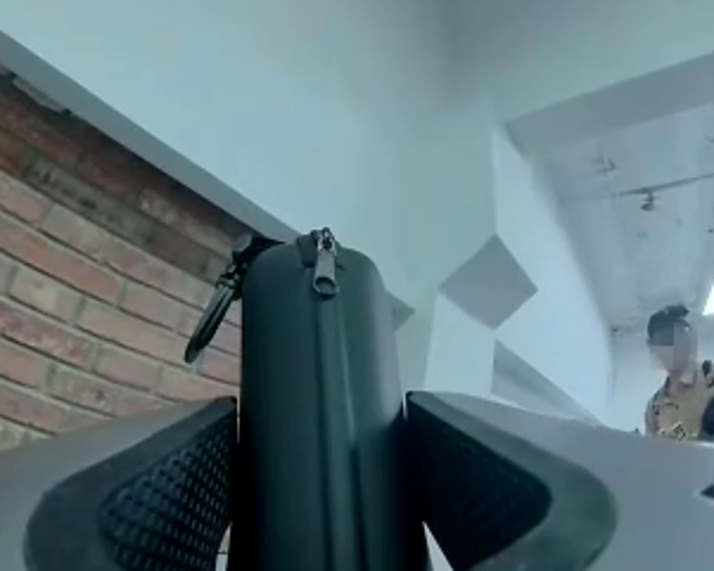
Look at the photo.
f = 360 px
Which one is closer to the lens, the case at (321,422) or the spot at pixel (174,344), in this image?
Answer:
case at (321,422)
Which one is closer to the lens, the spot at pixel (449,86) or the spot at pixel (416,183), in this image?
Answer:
spot at pixel (416,183)
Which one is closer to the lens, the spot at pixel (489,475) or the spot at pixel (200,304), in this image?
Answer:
spot at pixel (489,475)
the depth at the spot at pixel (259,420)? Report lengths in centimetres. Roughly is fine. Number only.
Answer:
9
